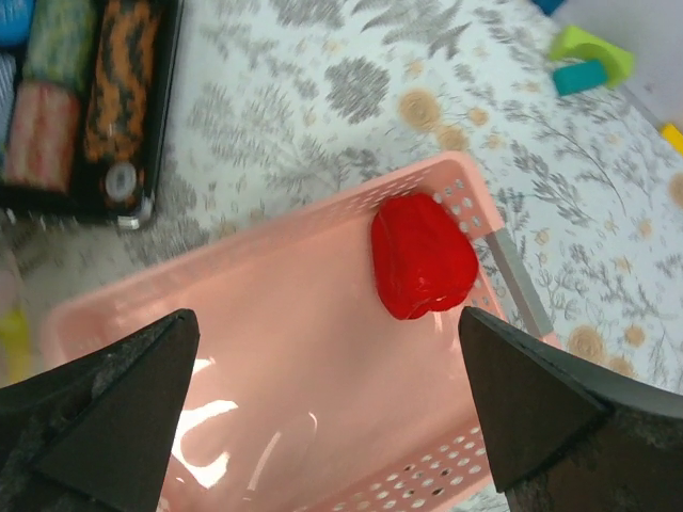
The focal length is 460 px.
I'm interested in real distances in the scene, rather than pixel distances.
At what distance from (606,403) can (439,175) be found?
28.0cm

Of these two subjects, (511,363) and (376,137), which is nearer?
(511,363)

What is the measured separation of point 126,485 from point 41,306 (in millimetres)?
283

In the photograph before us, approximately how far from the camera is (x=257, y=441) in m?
0.343

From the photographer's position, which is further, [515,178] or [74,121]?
[515,178]

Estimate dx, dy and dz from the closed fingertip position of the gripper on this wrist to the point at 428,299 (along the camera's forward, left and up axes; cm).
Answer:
(17.8, -6.6, -1.0)

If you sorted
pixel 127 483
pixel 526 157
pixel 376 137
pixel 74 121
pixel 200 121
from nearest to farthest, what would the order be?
pixel 127 483
pixel 74 121
pixel 200 121
pixel 376 137
pixel 526 157

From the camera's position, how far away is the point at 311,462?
0.349 m

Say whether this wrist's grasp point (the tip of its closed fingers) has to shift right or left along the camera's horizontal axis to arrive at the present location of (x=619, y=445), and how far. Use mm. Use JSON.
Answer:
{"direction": "right", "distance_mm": 45}

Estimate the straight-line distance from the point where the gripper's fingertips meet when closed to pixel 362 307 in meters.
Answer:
0.229

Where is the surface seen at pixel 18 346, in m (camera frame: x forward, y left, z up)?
(0.244, 0.176, -0.049)

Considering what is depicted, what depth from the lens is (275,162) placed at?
380 mm

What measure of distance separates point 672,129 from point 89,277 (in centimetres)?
57.5

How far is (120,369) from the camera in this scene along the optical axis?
9.5cm

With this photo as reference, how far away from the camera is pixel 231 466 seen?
336mm

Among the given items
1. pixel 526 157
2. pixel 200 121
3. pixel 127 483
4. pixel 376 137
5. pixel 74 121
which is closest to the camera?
pixel 127 483

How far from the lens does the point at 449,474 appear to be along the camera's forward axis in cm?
31.9

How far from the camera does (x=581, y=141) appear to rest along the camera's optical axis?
0.454 m

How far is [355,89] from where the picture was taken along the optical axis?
40.6 cm

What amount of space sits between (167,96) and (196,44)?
73 millimetres

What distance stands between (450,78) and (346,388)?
29.4 cm

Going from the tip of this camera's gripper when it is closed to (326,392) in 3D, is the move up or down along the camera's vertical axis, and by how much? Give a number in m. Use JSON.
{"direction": "down", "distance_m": 0.086}

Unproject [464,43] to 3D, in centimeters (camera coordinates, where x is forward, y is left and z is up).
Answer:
(44.0, -11.6, 20.2)

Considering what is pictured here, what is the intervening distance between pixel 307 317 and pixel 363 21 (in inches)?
10.63

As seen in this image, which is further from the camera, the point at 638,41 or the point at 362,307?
the point at 638,41

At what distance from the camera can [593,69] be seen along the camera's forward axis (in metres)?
0.455

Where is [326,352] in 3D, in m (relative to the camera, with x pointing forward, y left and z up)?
(0.364, 0.013, -0.076)
